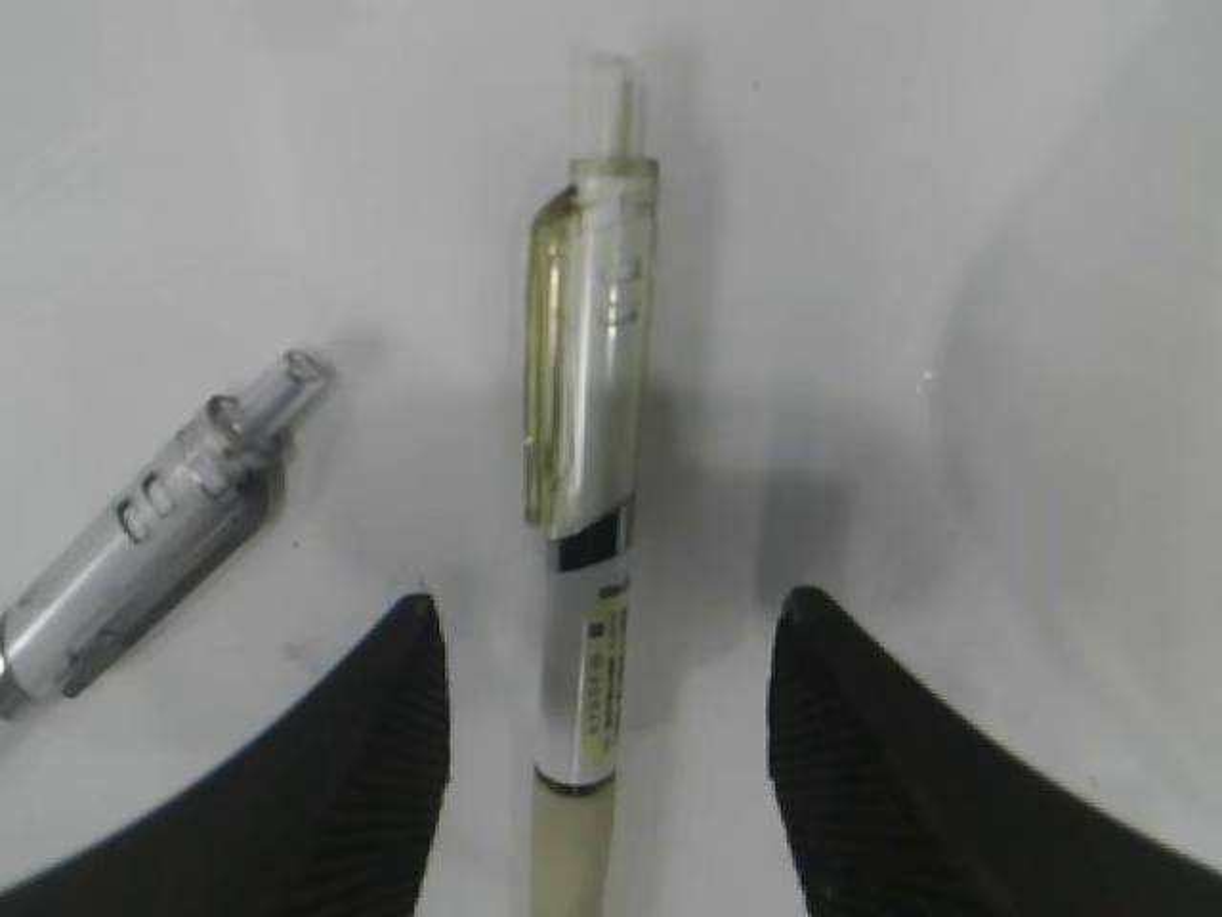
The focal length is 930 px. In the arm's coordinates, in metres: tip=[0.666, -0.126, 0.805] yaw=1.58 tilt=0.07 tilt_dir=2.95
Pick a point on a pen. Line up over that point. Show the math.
Pen: at (592, 237)
Where the gripper would land: (604, 607)
Offset right in the picture ≈ -0.002 m
Offset up in the picture ≈ 0.047 m
Picture right, in the arm's axes = (cos(yaw), sin(yaw)) = (cos(1.58), sin(1.58)) = (-0.009, 1.000)
Picture up, in the arm's axes = (-sin(yaw), cos(yaw)) = (-1.000, -0.009)
Move = offset right · picture right + offset up · picture up = -0.002 · (-0.009, 1.000) + 0.047 · (-1.000, -0.009) = (-0.047, -0.002) m
New position = tip + move = (0.666, -0.126) + (-0.047, -0.002) = (0.619, -0.128) m
Distance to move = √((-0.047)² + (-0.002)²) = 0.047 m
Lined up already (within 0.02 m)? 0.047 ≥ 0.02, so no
